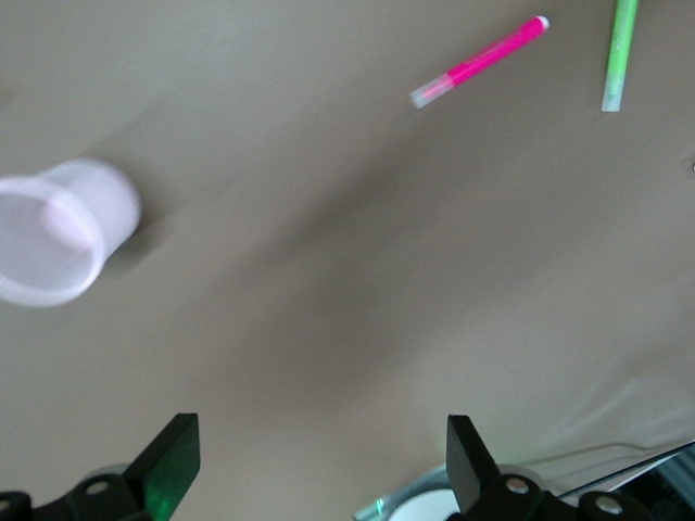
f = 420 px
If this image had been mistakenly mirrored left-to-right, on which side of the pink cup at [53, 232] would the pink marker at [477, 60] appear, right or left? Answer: left
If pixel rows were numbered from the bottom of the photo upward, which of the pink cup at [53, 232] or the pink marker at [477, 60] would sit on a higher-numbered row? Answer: the pink marker
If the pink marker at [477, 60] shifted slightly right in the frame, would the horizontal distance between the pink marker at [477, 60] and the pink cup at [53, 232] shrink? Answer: no
